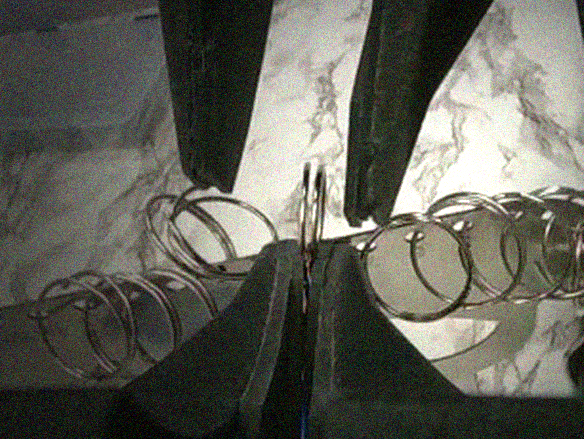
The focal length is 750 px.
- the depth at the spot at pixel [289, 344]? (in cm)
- 9.3 cm
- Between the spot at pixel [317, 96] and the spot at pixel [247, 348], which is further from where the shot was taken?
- the spot at pixel [317, 96]
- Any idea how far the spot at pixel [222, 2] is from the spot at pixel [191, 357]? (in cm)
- 7.4 cm
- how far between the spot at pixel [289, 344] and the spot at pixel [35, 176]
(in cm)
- 60.5 cm
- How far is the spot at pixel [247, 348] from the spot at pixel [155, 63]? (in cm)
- 58.5 cm
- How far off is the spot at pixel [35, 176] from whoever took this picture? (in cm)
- 65.5 cm
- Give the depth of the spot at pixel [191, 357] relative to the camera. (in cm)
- 9.0 cm
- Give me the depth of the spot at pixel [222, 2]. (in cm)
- 13.7 cm
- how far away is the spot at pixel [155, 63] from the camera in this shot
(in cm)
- 64.7 cm
